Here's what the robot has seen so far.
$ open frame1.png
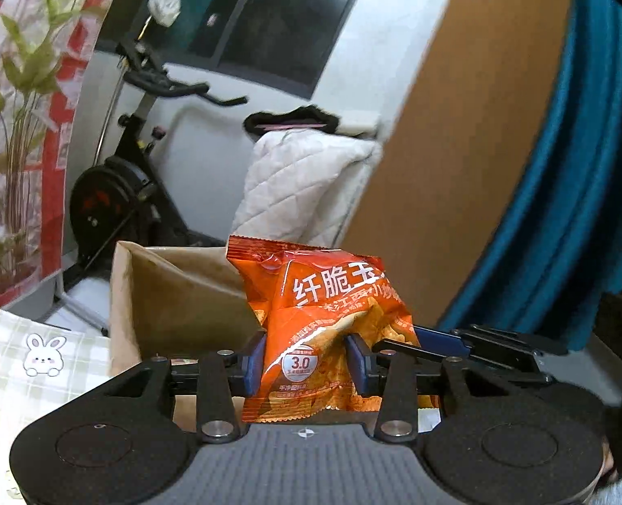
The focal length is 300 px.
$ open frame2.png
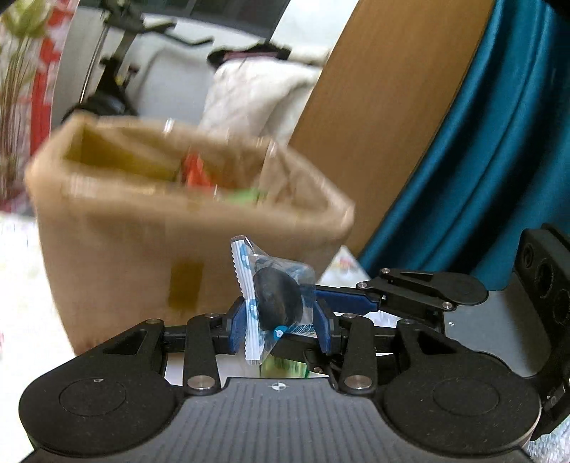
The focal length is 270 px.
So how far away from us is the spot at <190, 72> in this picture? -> 41 inches
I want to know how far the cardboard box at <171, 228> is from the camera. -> 6 inches
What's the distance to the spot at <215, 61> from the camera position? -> 32 inches
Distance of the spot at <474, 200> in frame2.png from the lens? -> 23 inches
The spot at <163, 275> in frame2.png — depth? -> 7 inches
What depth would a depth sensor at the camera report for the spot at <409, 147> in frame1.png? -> 22 inches
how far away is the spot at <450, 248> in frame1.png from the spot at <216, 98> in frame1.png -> 41 inches
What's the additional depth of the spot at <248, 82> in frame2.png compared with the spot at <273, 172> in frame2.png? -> 12 inches
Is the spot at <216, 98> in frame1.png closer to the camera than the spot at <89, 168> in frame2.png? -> nope
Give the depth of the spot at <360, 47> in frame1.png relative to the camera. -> 42 inches
